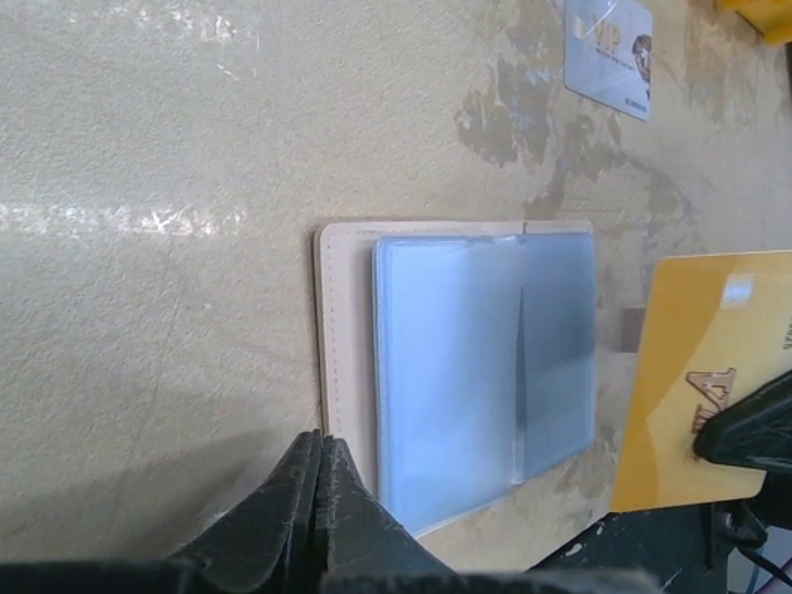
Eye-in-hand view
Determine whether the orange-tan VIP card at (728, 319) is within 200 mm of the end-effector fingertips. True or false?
true

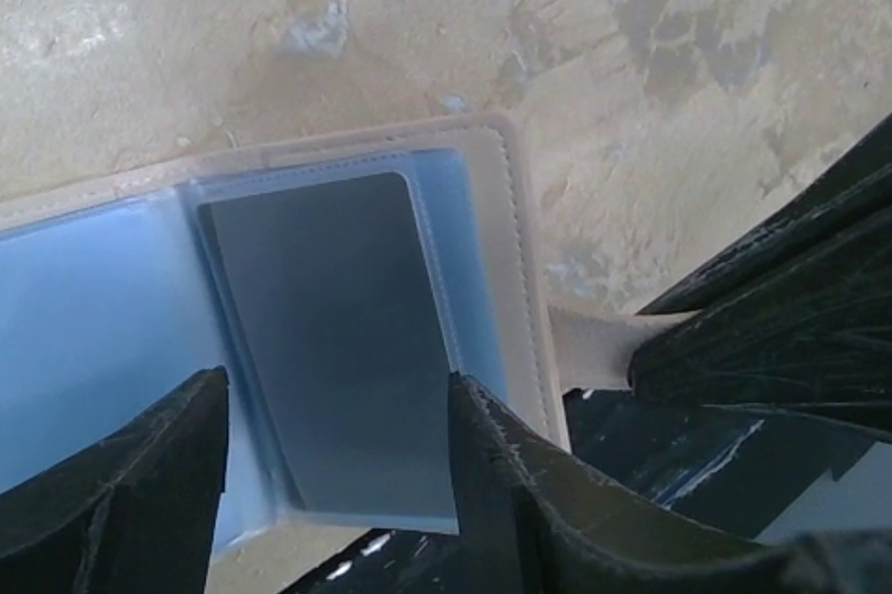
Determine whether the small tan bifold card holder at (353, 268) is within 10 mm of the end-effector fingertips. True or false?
false

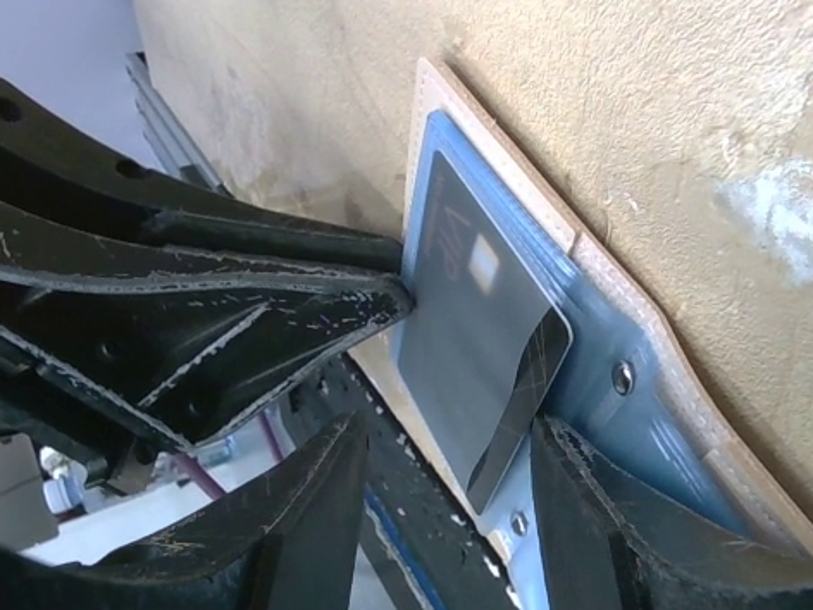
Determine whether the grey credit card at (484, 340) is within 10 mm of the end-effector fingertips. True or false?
false

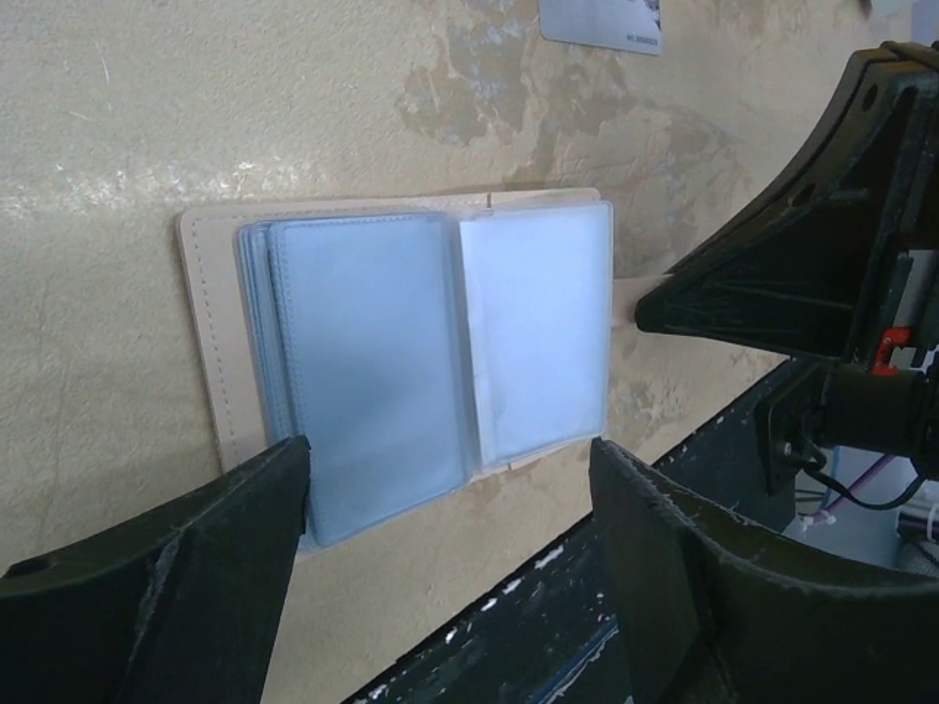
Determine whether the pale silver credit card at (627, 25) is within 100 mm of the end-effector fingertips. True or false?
false

